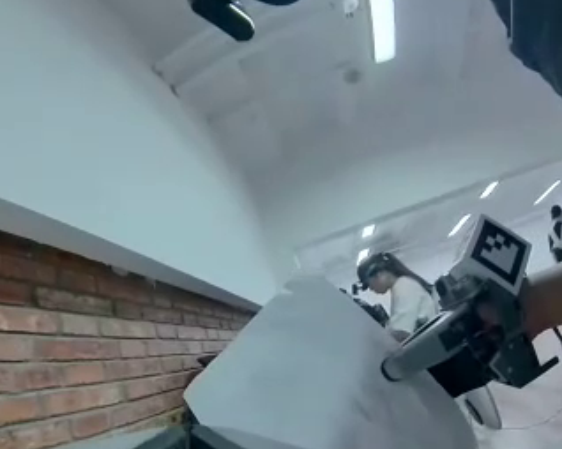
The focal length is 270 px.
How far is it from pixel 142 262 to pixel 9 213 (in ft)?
1.28

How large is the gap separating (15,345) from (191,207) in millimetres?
921

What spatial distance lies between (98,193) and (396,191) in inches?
118.07

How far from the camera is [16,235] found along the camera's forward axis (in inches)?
15.69

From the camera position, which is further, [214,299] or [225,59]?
[225,59]

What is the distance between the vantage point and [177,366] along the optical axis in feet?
2.53

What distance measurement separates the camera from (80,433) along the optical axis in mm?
325

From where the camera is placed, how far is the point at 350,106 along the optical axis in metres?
3.08

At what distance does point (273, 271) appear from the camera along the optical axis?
260.2 cm

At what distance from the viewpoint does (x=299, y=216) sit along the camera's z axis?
3.11 m

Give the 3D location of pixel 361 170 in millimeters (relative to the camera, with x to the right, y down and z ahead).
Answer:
(893, -604, 3180)

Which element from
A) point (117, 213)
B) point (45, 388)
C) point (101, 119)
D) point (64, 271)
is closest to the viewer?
point (45, 388)

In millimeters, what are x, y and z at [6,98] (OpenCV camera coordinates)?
(-533, -326, 373)

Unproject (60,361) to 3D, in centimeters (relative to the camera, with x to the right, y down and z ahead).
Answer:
(-44.9, 27.3, 37.4)

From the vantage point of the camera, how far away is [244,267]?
1.61 m

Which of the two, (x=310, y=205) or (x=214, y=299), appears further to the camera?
(x=310, y=205)

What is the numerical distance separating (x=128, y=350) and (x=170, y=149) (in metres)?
0.97

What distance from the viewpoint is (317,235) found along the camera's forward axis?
2.99 metres

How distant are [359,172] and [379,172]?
0.688 feet

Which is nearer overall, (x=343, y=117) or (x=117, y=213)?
(x=117, y=213)

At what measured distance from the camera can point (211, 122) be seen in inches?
101.71

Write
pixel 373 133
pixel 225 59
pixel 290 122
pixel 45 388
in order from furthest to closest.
pixel 373 133 → pixel 290 122 → pixel 225 59 → pixel 45 388

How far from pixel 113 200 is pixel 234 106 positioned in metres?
2.21
